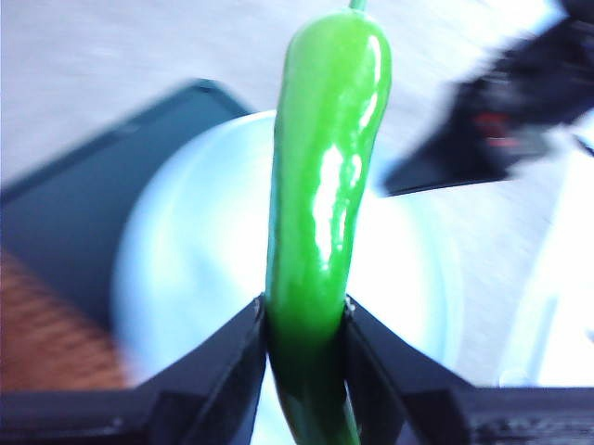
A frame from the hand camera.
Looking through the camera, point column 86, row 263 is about 330 mm away.
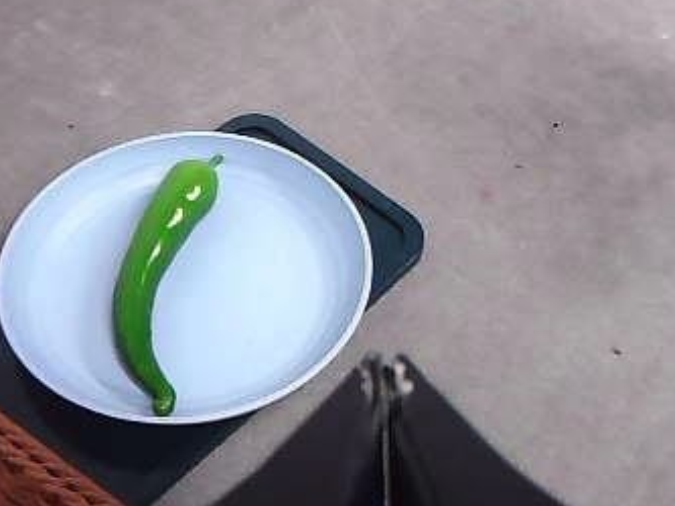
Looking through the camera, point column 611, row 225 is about 586 mm away.
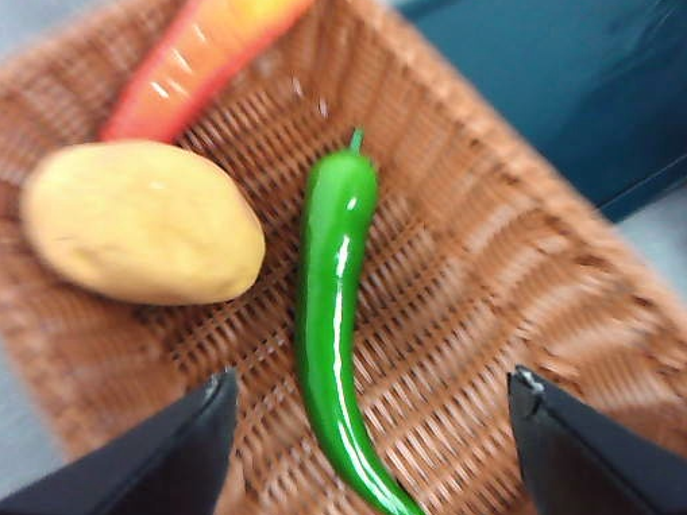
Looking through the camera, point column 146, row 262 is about 223 mm away.
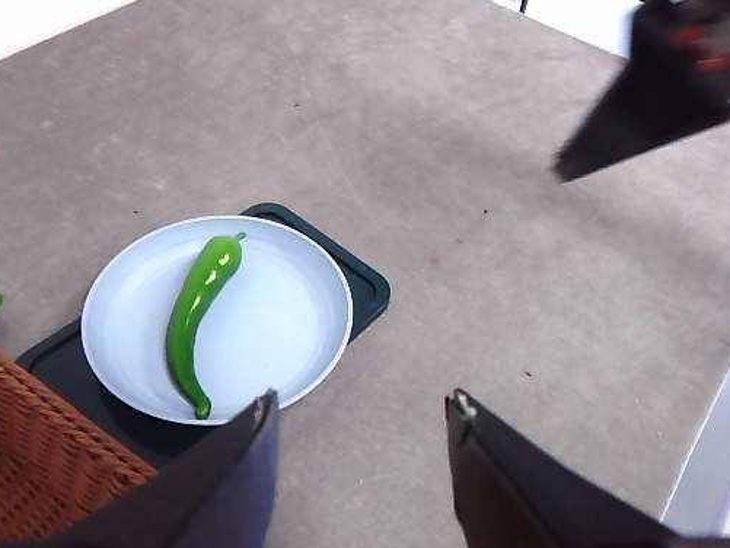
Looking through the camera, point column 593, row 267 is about 616 mm away.
